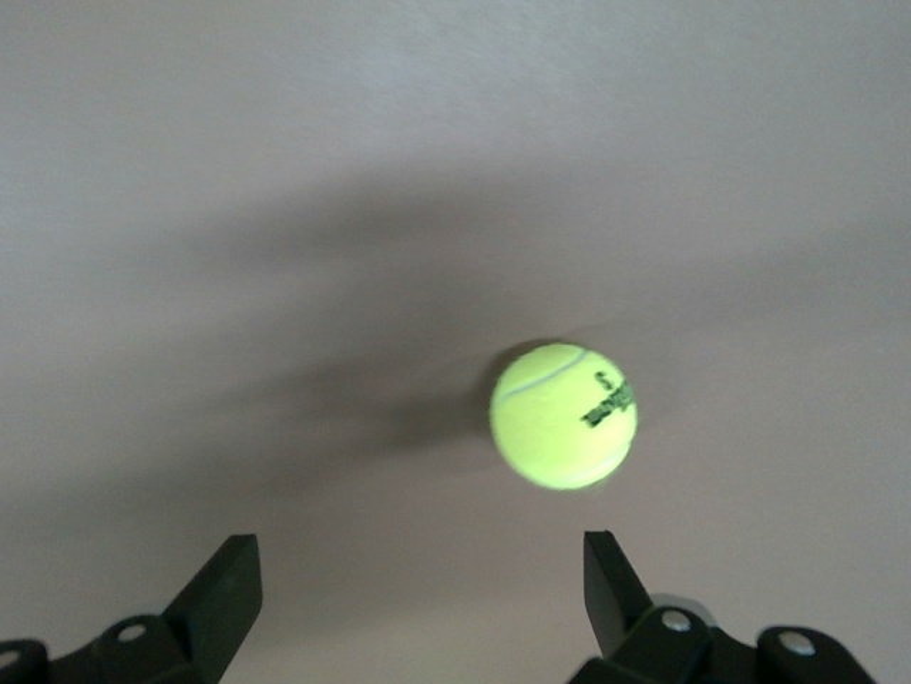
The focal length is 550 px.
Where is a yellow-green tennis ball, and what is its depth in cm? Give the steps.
Location: (565, 413)
Edge pixels: (522, 355), (604, 478)
Size in pixels = √((604 − 522)² + (478 − 355)²) = 148 px
Real size ≈ 7.1 cm
Distance from the camera = focal length × real size / size in pixels = 550 × 7.1 / 148 = 26.4 cm
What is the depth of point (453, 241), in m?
0.272
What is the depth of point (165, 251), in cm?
27.0
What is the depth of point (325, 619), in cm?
35.8
